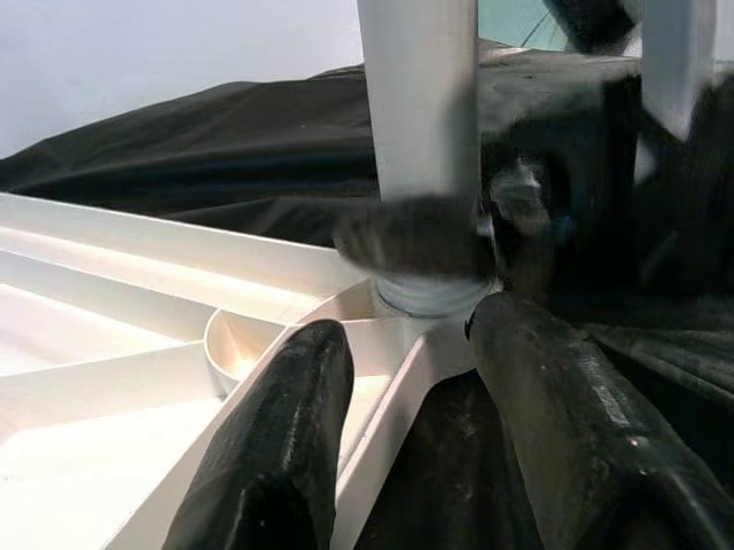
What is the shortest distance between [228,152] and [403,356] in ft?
0.82

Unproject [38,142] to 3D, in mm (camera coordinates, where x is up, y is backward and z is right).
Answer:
(127, -451, -320)

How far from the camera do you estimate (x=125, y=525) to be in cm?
12.5

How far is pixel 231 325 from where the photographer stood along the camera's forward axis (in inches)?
7.21

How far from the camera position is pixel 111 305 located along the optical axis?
21.9 cm

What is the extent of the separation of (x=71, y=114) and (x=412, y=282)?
1.596 feet

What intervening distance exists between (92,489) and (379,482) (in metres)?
0.10

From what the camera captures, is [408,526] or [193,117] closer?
[408,526]

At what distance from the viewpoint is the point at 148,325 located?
8.23 inches

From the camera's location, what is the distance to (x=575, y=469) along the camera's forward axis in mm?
60

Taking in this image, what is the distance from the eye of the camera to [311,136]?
1.152 ft

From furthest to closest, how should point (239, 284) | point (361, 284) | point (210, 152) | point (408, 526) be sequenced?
point (210, 152), point (239, 284), point (361, 284), point (408, 526)

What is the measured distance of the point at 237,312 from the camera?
7.11 inches

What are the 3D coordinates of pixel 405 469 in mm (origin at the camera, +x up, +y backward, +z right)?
(-63, -152, 11)

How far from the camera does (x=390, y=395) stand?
0.488ft

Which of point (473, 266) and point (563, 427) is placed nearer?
point (563, 427)

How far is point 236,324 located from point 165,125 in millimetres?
319

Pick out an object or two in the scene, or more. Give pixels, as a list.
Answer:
- table (379, 401)
